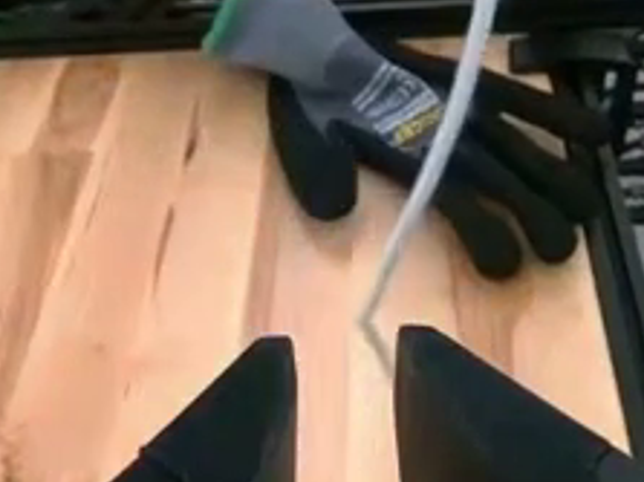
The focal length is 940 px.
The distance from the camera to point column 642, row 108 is 55 centimeters.
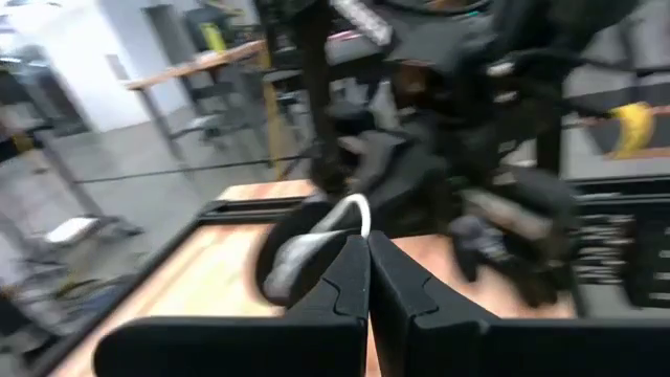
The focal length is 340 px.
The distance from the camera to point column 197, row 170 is 358 centimeters.
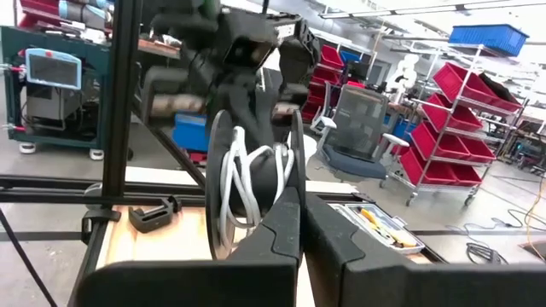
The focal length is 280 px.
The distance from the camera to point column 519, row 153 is 523 centimeters.
